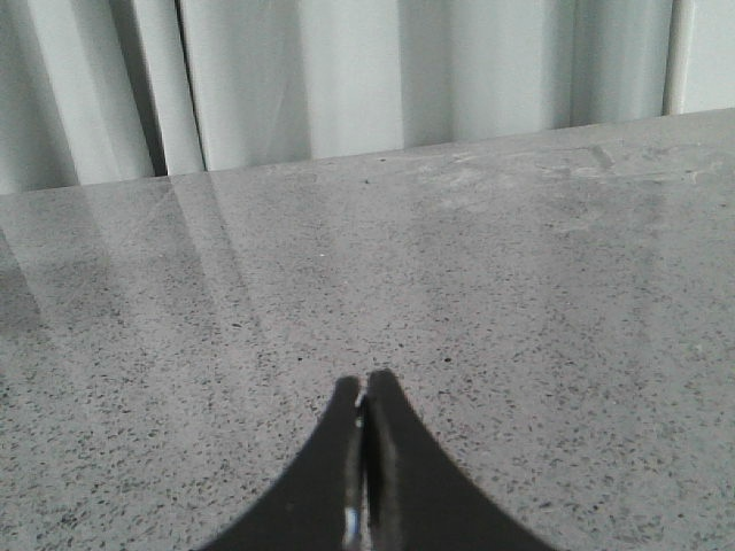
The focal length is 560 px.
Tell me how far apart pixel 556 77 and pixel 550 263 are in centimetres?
36.2

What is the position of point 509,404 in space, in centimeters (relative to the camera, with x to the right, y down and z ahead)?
(6.2, 6.0, 24.0)

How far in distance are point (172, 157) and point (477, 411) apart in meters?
0.520

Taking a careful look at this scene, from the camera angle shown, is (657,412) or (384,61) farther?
(384,61)

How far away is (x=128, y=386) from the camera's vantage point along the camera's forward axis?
0.284 meters

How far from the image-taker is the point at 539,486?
0.658ft

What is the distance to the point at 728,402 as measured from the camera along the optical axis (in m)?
0.228

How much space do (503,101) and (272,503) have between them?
25.12 inches

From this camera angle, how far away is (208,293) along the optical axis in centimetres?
37.0

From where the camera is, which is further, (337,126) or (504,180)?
(337,126)

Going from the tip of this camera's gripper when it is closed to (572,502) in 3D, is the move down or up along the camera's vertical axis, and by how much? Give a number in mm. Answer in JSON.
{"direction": "down", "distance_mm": 49}

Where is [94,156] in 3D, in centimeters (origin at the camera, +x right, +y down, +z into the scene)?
(-30.6, -12.0, 64.9)

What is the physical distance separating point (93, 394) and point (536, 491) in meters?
0.211

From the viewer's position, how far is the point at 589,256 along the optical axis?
356 millimetres

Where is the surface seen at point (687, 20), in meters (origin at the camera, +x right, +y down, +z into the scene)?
(0.343, -0.257, 0.604)

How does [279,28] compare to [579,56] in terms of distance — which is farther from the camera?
[579,56]

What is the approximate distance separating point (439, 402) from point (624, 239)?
20.2cm

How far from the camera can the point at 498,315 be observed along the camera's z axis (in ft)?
1.000

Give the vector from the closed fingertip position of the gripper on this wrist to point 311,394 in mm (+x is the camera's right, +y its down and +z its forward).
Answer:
(-27, 29, 145)

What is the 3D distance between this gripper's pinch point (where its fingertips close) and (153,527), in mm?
132

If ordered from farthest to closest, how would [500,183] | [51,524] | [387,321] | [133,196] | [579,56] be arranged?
[579,56] > [133,196] > [500,183] > [387,321] > [51,524]

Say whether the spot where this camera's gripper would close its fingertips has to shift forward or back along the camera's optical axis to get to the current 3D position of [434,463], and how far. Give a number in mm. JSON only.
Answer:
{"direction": "back", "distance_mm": 38}

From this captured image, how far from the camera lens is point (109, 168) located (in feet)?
2.135

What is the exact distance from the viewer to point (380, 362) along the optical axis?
0.278 m

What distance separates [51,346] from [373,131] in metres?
0.425

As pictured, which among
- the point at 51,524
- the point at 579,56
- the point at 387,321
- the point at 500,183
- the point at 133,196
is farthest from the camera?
the point at 579,56

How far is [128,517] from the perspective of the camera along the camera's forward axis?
0.685ft
